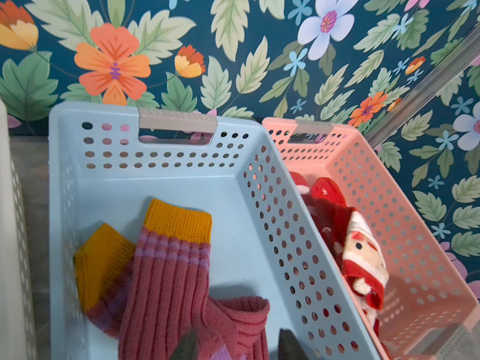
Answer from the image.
Compared with the fingertips, the blue basket near (228, 177) sits off to the side by 0.019 meters to the left.
Counting only the direction the gripper points, the blue basket near (228, 177) is ahead of the jaw tips by 0.250 meters.
Lining my fingers up with the pink basket near (430, 312) takes a sideways move of 0.260 meters to the right.
